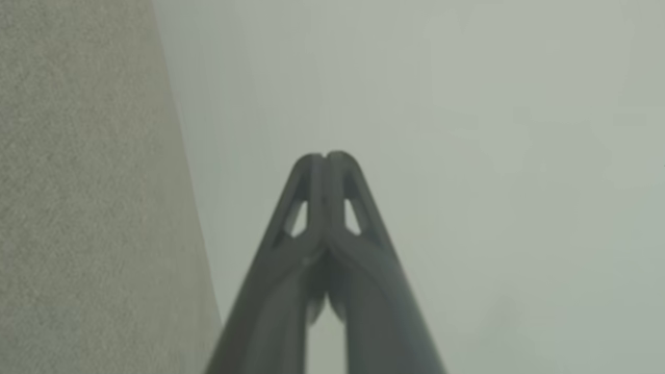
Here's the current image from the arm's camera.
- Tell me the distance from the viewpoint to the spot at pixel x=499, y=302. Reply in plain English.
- 36 in.
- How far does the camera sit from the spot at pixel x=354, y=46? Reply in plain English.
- 24 in.
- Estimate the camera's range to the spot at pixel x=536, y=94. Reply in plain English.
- Around 25 in.
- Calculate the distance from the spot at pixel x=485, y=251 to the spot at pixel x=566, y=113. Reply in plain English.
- approx 11 in
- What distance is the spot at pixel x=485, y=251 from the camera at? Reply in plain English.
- 33 in or so.
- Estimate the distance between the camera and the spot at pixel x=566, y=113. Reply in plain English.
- Looks like 26 in.
